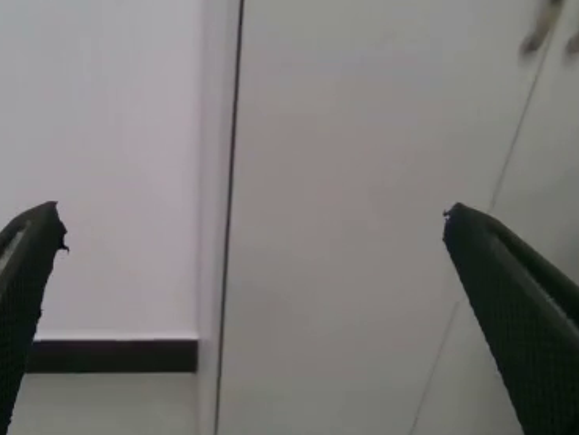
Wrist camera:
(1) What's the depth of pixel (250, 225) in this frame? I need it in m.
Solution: roughly 0.351 meters
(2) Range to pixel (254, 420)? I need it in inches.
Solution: roughly 17.9 inches
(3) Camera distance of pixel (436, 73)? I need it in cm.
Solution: roughly 33.3 centimeters
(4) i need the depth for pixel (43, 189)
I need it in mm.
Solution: roughly 515 millimeters
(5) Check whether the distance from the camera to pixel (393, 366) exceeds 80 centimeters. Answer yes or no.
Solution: no
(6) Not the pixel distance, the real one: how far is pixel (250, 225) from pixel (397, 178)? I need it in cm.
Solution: roughly 10.4 centimeters
